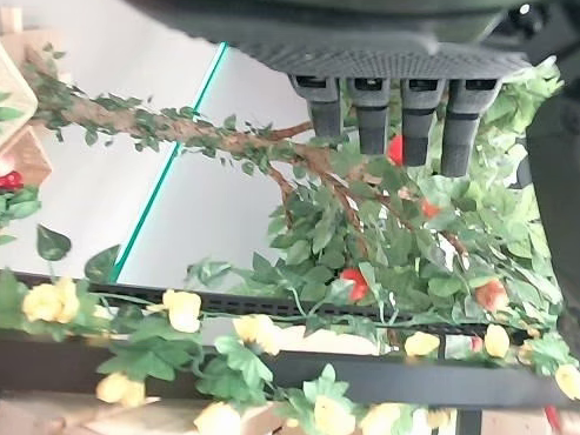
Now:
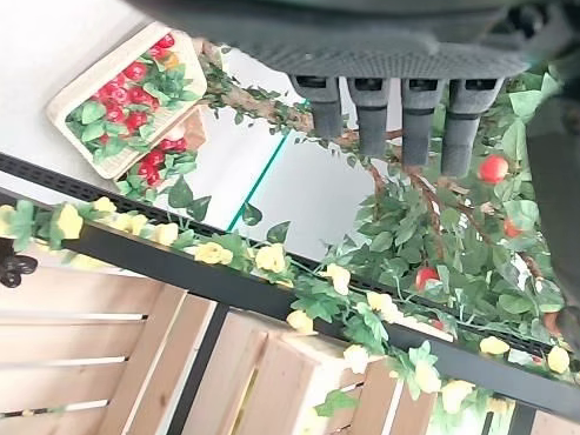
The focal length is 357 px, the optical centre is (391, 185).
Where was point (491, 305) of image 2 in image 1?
[423, 293]
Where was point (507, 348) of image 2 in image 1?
[438, 342]
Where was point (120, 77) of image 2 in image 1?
out of view
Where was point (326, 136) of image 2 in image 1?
moved
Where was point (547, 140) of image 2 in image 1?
on the gripper
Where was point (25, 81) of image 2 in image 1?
out of view
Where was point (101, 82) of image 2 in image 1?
out of view
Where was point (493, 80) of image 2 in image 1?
on the gripper
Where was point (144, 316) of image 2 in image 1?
out of view
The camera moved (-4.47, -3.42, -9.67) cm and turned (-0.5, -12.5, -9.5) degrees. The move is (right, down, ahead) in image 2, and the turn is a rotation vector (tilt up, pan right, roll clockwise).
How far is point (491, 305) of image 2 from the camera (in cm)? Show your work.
Same point in image 1: (423, 293)
Lens distortion: small
With the camera's turn undone = (423, 293) rotated by (0.5, 12.5, 9.5) degrees = (485, 304)
Disparity in x = 485 - 491 = -6 px, too small to triangulate
Estimated depth ≈ 99.5 cm
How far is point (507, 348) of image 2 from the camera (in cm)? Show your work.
Same point in image 1: (438, 342)
Lens distortion: small
With the camera's turn undone = (438, 342) rotated by (0.5, 12.5, 9.5) degrees = (492, 358)
Disparity in x = 492 - 507 = -15 px
Pixels from centre = 492 - 391 = 101 px
Depth = (focal length * move right - pixels from centre * move ahead) / disparity = (357 * (-4.47) - 101 * (-9.67)) / (-15) = (-1595.79 - (-976.67)) / (-15) = -619.12 / (-15) = 41.3 cm
